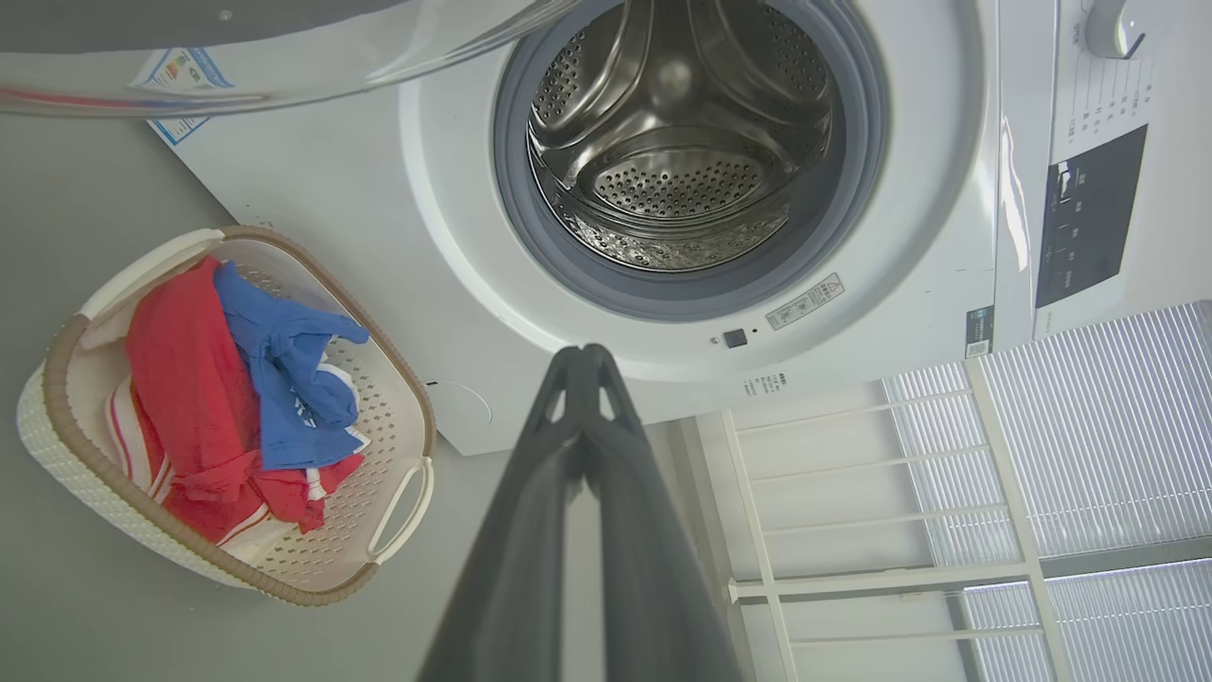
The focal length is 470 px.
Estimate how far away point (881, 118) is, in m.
0.37
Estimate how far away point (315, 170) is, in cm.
44.9
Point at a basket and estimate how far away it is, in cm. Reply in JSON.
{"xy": [317, 566], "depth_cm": 41.3}
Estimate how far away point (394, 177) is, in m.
0.44
